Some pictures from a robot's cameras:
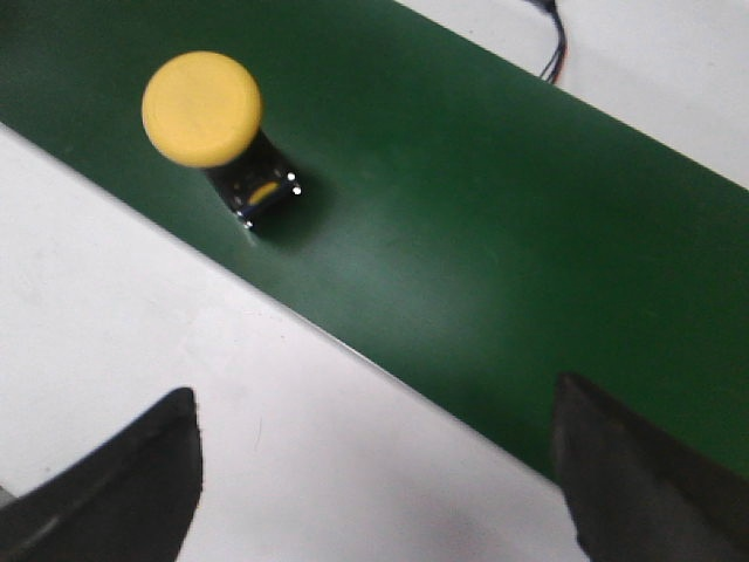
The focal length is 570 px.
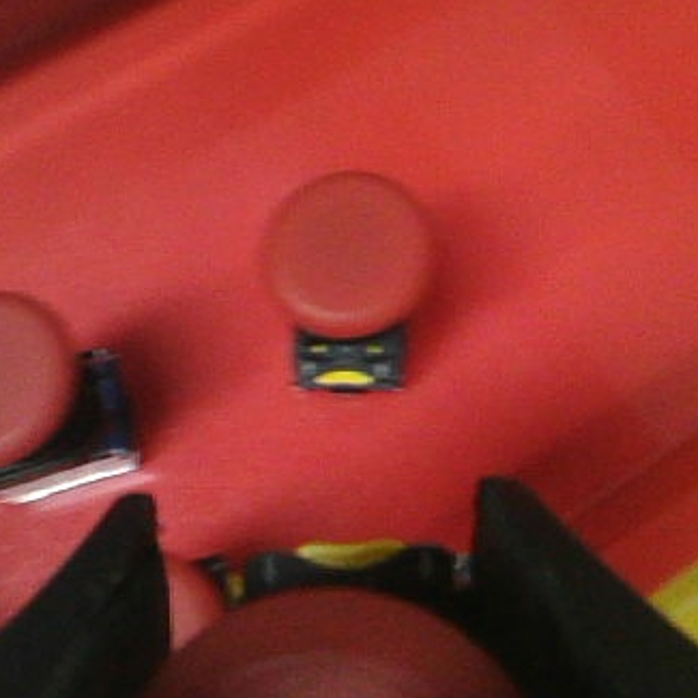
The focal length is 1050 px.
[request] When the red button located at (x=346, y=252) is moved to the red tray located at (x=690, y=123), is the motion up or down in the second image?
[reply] up
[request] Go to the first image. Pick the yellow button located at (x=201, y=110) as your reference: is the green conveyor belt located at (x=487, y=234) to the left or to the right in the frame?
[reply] right
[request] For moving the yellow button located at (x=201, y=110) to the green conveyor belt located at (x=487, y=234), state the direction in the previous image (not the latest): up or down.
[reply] down
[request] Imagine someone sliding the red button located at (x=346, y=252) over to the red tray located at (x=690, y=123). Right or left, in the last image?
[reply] right
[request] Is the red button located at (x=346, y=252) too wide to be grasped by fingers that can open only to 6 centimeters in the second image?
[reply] no
